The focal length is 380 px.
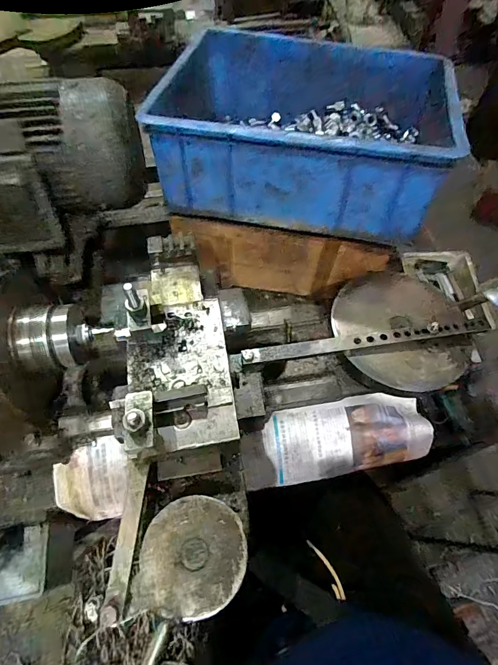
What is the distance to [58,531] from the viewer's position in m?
0.619

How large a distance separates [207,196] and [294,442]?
0.379 metres

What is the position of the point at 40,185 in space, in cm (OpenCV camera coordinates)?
(-29.1, -20.6, 52.5)

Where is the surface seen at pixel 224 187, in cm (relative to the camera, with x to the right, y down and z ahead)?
(-3.5, -20.6, 53.4)

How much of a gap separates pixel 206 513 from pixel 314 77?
69.3 cm

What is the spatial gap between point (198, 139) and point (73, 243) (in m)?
0.301

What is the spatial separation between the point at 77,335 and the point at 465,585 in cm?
127.8

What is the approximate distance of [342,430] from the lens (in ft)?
1.779

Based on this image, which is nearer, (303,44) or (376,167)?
(376,167)

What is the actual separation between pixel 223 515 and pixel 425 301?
391mm

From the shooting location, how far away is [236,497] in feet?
1.319

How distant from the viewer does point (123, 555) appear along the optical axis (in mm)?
349

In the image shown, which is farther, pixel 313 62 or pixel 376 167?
pixel 313 62

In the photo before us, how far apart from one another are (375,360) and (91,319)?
509mm

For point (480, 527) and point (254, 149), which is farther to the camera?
point (480, 527)

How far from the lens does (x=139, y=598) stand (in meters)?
0.338

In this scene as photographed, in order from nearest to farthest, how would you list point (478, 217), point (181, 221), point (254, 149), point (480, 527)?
point (254, 149) → point (181, 221) → point (480, 527) → point (478, 217)

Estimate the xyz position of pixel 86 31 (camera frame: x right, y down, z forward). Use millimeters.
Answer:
(-442, -814, 1018)

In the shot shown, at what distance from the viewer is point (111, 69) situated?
1.033 meters

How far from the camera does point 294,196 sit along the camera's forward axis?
514 millimetres

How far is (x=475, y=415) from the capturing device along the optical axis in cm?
60.0

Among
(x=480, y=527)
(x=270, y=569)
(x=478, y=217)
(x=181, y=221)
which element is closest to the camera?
(x=270, y=569)

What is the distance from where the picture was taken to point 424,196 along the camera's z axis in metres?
0.469
